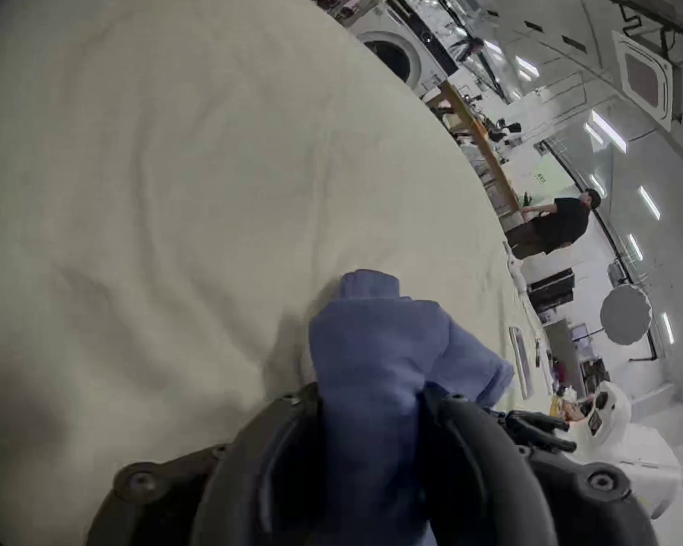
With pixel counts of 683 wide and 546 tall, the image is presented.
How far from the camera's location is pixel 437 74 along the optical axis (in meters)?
1.10

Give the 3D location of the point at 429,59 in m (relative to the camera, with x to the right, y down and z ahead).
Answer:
(0.442, -1.170, 1.031)

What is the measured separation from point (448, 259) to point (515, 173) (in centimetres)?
593.0

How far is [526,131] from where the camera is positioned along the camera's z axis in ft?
15.85

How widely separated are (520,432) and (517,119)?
740.0 centimetres

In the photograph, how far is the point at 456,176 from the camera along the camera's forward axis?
60.7cm

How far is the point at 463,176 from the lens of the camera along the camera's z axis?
69.7 centimetres

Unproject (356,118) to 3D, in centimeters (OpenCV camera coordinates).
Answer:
(1.3, -17.8, 26.2)

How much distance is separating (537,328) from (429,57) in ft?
4.68

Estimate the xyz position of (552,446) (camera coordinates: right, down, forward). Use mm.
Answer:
(160, 139, 123)

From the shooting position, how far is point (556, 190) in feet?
11.89

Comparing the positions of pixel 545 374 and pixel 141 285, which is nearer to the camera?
pixel 141 285

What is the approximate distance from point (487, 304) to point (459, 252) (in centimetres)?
10.3

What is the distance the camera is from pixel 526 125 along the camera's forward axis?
185.65 inches

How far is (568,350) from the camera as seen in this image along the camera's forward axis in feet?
7.94

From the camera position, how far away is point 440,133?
0.76m

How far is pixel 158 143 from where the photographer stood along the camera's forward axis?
0.09 m

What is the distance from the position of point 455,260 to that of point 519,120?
7242 mm

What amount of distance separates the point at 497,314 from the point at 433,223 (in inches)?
8.68
